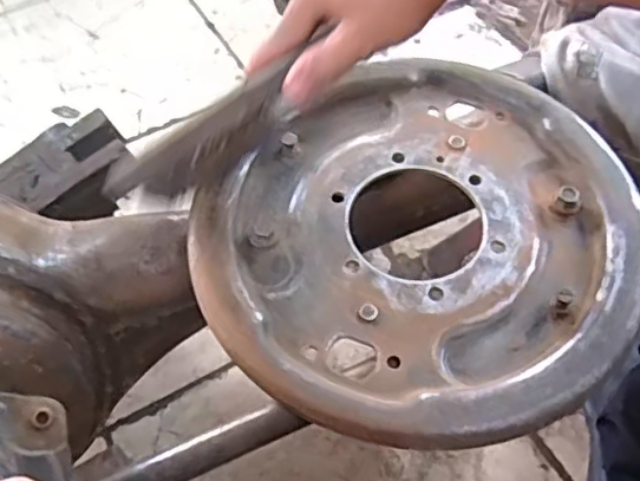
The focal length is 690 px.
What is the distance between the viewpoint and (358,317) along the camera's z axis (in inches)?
17.14

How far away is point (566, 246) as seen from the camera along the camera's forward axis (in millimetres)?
467

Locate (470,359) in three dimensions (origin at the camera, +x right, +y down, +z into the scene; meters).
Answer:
(0.092, 0.073, 0.421)

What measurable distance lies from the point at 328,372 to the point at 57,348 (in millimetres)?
172

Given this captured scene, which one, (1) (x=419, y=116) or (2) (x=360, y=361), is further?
(1) (x=419, y=116)

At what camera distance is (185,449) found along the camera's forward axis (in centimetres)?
39.3

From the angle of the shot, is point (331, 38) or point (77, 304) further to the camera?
point (77, 304)

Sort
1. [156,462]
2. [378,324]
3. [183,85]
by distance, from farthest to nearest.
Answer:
1. [183,85]
2. [378,324]
3. [156,462]

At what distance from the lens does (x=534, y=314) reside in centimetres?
43.7

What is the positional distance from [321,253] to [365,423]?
121 millimetres

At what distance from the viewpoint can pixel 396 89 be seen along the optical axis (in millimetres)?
536

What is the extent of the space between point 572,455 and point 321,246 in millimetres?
423

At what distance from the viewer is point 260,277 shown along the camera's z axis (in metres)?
0.46

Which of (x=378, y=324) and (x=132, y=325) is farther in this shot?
(x=132, y=325)

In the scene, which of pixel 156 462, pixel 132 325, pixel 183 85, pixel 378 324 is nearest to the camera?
pixel 156 462

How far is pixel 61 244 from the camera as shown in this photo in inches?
17.98

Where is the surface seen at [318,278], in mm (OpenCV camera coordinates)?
(-1, 25, 450)

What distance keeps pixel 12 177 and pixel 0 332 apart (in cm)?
33.7

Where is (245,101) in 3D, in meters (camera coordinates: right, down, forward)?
(-0.048, -0.089, 0.445)

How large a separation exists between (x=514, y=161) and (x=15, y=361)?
1.187 ft

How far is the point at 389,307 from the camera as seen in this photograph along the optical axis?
439 mm

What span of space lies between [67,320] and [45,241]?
0.179ft

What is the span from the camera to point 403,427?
15.20 inches
